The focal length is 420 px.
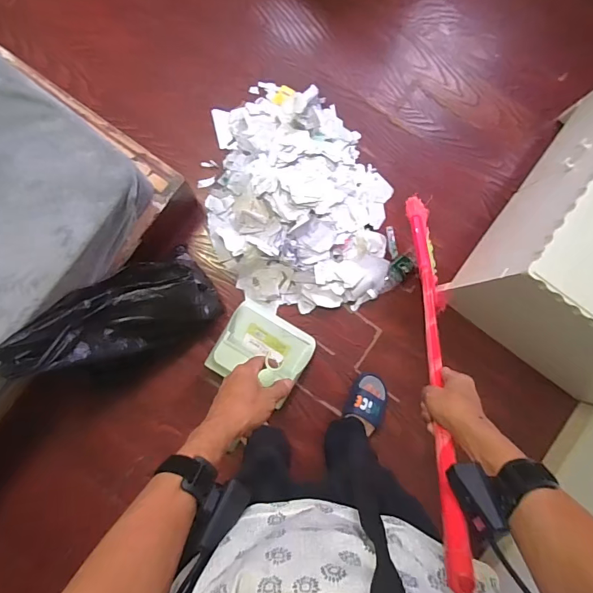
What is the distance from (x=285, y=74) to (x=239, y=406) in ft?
4.31

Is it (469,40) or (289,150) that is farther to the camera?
(469,40)

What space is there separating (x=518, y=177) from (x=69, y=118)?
1411 millimetres

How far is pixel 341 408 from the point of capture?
1.37m

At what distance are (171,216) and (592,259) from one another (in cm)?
133.4

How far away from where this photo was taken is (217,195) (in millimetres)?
1354

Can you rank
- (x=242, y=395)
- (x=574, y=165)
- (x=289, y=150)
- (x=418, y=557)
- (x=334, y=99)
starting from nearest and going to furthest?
(x=418, y=557) < (x=242, y=395) < (x=574, y=165) < (x=289, y=150) < (x=334, y=99)

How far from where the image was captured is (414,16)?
4.960 feet

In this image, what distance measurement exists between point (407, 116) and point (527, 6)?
1.12 m

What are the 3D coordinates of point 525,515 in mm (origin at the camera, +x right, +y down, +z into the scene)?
(210, 200, 393)

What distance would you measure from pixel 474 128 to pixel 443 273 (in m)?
0.57

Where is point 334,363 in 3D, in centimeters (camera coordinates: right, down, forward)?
(12.4, 21.7, 136.6)

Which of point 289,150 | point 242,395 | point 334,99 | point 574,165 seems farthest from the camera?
point 334,99

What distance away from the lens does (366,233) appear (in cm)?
136.4

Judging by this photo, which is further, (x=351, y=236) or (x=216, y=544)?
(x=351, y=236)

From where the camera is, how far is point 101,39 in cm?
153.9

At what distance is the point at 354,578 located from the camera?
34.3 centimetres

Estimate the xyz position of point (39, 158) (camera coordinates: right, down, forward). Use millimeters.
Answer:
(-577, -311, 922)

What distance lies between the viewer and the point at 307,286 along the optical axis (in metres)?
1.34

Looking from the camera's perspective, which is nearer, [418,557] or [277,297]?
[418,557]

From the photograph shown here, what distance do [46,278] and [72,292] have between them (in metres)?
0.10

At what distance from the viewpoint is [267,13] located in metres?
1.43

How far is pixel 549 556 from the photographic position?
36.0cm
